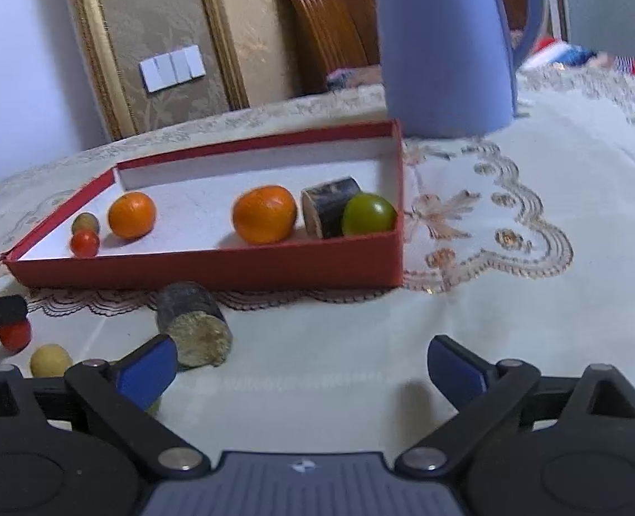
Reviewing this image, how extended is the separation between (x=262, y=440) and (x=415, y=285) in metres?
0.112

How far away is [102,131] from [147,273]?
96.2 cm

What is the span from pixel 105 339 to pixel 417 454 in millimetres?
220

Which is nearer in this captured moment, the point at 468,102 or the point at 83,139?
the point at 468,102

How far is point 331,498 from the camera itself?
0.051 meters

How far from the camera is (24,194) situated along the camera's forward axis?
573 millimetres

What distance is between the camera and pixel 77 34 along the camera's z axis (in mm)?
794

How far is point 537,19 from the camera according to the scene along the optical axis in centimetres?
34.6

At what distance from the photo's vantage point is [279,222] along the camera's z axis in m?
0.262

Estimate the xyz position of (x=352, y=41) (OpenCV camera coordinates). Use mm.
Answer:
(116, -696, 1208)

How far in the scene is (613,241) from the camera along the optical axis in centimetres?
20.6

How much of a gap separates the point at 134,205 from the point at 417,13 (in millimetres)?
317

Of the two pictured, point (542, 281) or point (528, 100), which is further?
point (528, 100)

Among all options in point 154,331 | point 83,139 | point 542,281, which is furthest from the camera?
point 83,139

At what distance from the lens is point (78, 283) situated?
0.269 m

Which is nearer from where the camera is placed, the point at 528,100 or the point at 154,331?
the point at 154,331

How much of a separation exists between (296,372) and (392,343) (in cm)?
4.5

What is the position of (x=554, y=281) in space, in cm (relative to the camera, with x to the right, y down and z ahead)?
(12.4, 1.3, 19.2)

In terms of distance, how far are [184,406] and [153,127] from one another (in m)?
1.000

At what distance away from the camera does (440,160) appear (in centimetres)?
34.6

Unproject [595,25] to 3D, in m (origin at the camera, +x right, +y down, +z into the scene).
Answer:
(2.257, -1.811, 2.378)

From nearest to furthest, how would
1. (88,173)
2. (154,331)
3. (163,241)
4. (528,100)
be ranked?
(154,331)
(163,241)
(528,100)
(88,173)

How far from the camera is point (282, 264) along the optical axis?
21.8 centimetres
